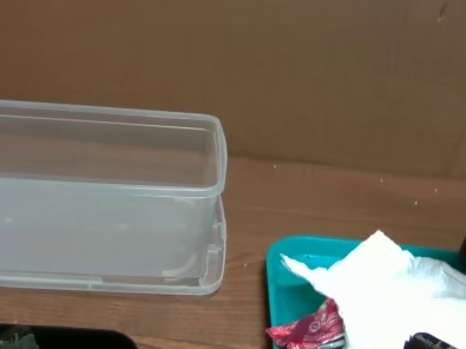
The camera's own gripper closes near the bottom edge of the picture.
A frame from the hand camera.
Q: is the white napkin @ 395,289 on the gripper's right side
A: yes
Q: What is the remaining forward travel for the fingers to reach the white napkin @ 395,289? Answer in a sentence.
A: Projected onto the approach axis, the distance from the fingertips to the white napkin @ 395,289 comes to 20.3 cm.
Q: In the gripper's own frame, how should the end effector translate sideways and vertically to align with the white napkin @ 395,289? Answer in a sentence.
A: The sideways and vertical offset from the gripper's axis to the white napkin @ 395,289 is 15.2 cm to the right and 13.7 cm down.
